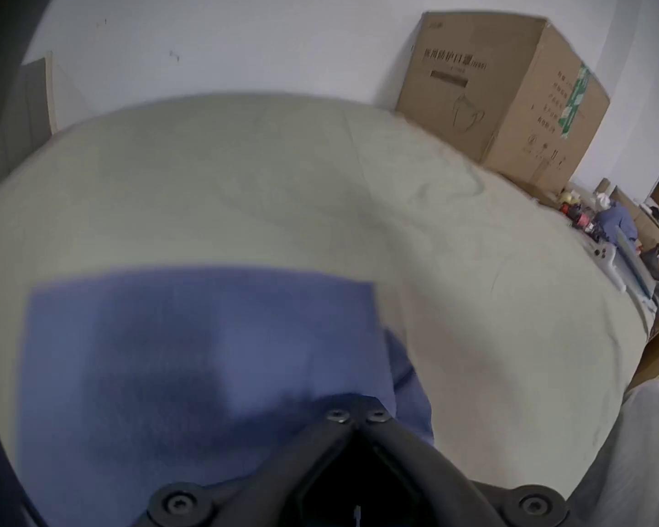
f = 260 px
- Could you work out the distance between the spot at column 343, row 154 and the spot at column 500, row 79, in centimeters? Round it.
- Approximately 55 cm.
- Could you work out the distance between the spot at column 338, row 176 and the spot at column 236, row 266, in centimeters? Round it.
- Approximately 21 cm.
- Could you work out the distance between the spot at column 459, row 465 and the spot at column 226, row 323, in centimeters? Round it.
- Approximately 17 cm.
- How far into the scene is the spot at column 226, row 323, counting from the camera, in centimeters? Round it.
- Approximately 15 cm.
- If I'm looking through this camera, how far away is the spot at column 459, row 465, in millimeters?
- Approximately 112 mm.
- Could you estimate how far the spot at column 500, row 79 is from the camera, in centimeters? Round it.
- Approximately 49 cm.
